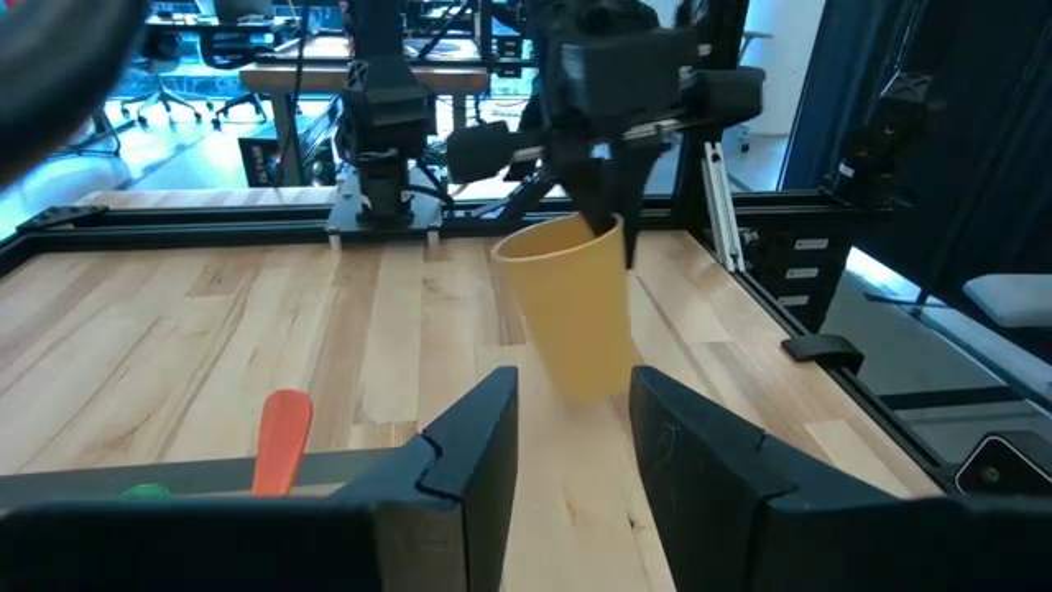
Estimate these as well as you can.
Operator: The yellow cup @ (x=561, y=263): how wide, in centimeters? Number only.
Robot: 6.4
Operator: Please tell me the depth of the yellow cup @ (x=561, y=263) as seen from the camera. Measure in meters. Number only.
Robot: 0.298
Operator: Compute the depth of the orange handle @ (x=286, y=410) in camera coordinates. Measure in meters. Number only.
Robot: 0.210
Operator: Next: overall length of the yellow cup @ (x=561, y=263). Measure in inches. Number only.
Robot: 4.7
